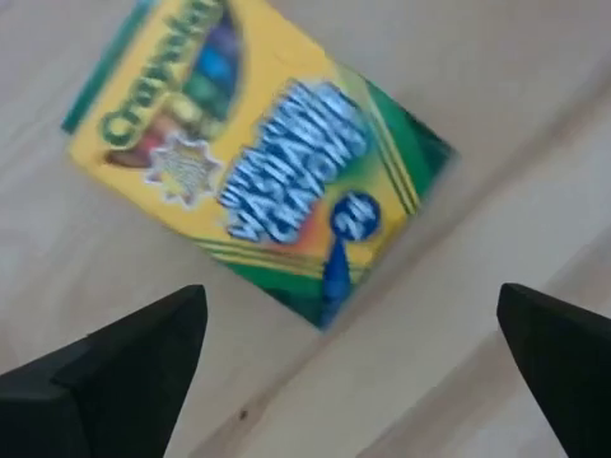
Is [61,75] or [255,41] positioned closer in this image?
[255,41]

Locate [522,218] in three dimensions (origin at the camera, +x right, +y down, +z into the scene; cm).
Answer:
(8.5, -0.4, 15.8)

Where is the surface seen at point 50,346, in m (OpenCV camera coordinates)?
(-0.098, 0.045, 0.160)

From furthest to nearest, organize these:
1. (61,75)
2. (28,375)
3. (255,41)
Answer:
(61,75), (255,41), (28,375)

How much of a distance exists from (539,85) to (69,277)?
0.628 ft

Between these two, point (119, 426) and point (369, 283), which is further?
point (369, 283)

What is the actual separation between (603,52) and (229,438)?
0.685ft

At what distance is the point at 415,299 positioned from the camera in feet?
0.53

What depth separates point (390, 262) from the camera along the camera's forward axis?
15.9 cm

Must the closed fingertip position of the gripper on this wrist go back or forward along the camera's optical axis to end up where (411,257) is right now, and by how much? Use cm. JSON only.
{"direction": "forward", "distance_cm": 5.0}

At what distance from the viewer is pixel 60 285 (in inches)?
6.18

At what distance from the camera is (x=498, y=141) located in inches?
6.07

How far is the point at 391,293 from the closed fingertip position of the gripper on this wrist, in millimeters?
55

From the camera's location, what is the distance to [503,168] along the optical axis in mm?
155

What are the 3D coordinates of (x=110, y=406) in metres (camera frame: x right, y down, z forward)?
(-0.032, 0.029, 0.068)

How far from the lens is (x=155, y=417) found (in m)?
0.08

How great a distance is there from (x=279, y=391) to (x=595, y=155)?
15.4 cm

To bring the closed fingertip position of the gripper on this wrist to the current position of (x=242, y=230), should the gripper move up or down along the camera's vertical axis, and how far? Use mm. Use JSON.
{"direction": "up", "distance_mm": 19}

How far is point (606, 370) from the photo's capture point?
2.78 inches

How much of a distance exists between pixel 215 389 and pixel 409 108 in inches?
5.18

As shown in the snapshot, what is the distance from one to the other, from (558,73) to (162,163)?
0.15m

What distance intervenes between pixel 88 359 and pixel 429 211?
0.12m

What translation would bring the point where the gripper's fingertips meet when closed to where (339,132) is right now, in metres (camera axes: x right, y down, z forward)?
(-0.003, -0.049, 0.014)

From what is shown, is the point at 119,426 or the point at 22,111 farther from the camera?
the point at 22,111

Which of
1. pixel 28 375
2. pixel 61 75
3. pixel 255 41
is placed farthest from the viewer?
pixel 61 75

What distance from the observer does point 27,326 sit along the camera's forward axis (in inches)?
6.25

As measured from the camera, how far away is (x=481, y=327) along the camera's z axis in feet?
0.53
